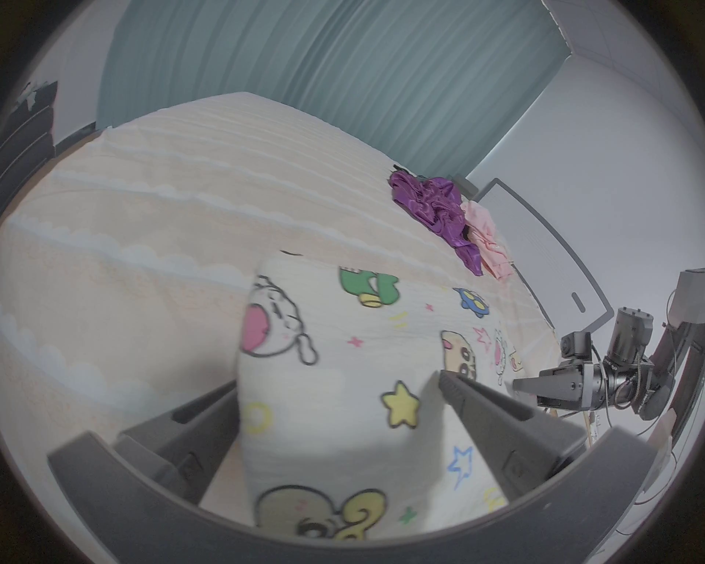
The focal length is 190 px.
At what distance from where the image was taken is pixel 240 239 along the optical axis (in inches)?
4.94

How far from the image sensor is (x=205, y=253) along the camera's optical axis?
0.340ft

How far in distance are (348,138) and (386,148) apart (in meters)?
0.705

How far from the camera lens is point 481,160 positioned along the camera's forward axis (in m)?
1.505

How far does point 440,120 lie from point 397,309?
1.808 m

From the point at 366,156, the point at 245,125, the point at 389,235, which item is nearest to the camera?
the point at 389,235

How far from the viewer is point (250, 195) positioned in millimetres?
162

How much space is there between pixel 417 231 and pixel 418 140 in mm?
1484

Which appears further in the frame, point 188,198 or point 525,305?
point 525,305

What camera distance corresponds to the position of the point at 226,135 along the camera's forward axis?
221 mm

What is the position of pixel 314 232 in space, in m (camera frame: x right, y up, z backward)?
(-0.034, 0.047, -0.175)

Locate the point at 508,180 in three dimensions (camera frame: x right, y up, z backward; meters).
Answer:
(1.397, 0.908, -1.265)

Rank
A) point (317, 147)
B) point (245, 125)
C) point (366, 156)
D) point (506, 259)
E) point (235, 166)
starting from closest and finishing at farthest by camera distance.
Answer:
point (235, 166), point (245, 125), point (317, 147), point (506, 259), point (366, 156)

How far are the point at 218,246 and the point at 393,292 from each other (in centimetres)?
12.3

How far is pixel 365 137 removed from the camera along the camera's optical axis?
121.2 centimetres

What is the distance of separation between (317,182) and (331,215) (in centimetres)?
8.3

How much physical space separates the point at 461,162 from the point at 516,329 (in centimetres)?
188.4

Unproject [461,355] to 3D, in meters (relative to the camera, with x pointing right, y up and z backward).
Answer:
(0.069, -0.046, -0.104)

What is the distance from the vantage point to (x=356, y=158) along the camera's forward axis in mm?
500

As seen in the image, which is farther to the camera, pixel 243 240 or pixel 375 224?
pixel 375 224

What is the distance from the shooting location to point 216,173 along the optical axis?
0.512 ft

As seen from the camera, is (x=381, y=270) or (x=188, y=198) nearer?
(x=188, y=198)

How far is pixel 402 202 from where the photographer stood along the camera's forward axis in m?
0.379
